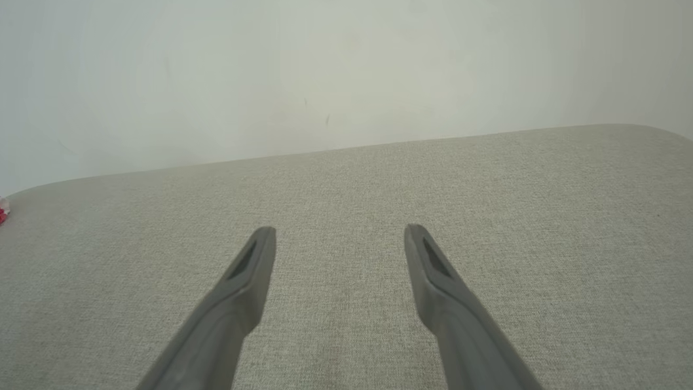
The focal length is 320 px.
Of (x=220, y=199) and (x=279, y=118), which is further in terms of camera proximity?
(x=279, y=118)

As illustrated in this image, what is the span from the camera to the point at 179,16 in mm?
566

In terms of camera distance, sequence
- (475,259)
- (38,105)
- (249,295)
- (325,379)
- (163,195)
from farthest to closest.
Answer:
(38,105) → (163,195) → (475,259) → (325,379) → (249,295)

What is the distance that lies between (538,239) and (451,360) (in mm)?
195

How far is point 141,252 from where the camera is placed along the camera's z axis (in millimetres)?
282

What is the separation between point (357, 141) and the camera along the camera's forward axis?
2.056ft

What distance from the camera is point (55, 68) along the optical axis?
633mm

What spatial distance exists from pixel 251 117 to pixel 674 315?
24.83 inches

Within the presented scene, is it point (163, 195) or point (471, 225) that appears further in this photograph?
point (163, 195)

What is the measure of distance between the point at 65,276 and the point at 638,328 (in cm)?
42.1

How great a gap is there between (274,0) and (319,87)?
14.6 centimetres

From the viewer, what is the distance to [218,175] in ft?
1.400

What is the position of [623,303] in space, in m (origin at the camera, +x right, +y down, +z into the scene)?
(0.161, 0.062, 0.174)

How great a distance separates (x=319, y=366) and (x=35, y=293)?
0.264 meters

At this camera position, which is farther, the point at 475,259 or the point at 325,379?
the point at 475,259

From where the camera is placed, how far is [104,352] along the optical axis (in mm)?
199

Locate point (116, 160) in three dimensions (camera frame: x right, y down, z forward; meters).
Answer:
(-0.503, -0.074, 0.712)

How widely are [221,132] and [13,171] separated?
568 millimetres

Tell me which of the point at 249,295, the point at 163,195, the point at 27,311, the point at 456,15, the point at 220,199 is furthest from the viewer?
the point at 456,15

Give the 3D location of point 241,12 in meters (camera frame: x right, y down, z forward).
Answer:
(-0.171, -0.297, 0.553)

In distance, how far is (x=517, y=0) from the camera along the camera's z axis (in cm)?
50.1

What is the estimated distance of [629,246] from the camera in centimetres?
20.8

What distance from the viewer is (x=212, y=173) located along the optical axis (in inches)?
17.38
